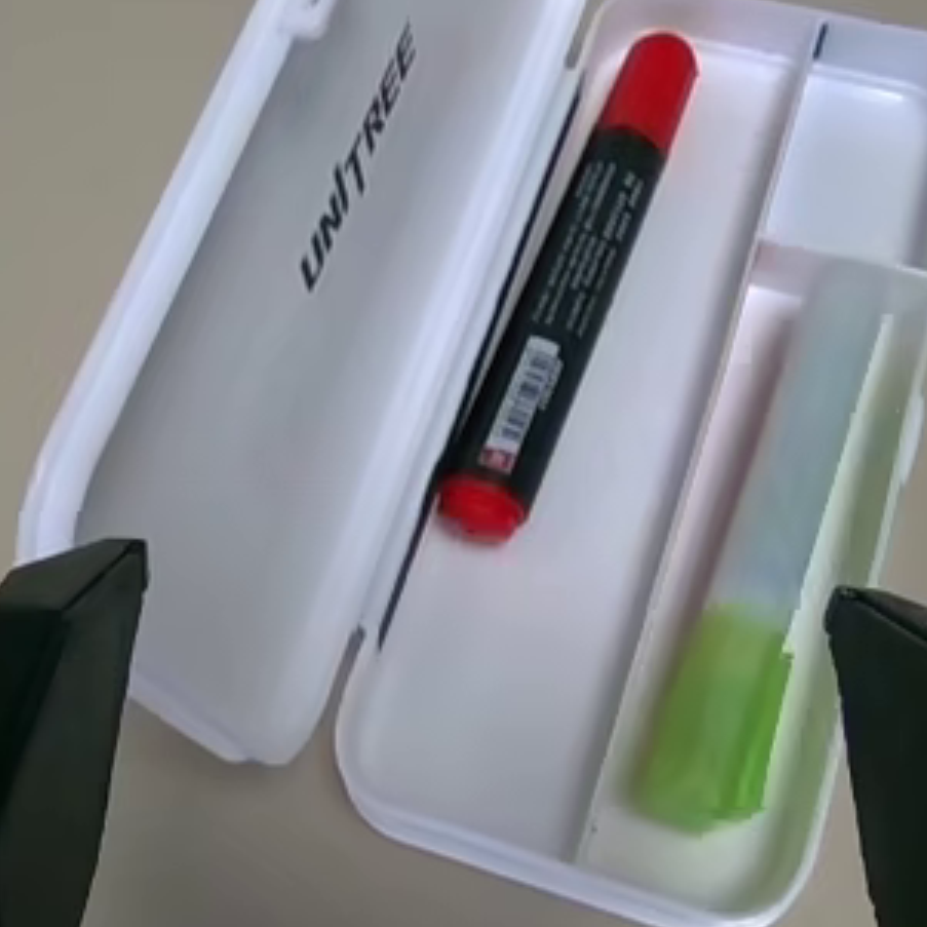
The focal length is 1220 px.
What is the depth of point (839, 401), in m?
0.239
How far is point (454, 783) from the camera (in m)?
0.220
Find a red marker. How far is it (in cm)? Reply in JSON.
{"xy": [512, 429], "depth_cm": 23.1}
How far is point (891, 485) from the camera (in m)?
0.234
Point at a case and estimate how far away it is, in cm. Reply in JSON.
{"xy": [266, 398], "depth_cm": 19.0}
